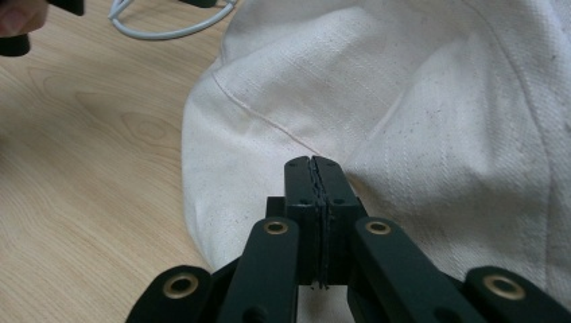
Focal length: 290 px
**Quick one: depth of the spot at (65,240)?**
That's 17.1 cm.

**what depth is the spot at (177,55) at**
The depth is 25.6 cm.

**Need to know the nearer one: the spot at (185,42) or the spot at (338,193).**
It looks like the spot at (338,193) is nearer.

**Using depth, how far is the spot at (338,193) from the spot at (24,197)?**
Approximately 21.3 cm.

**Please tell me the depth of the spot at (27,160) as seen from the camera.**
Somewhere near 20.6 cm.

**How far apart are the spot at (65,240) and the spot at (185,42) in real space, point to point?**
Around 18.5 cm.

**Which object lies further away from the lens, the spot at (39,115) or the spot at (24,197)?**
The spot at (39,115), by depth.

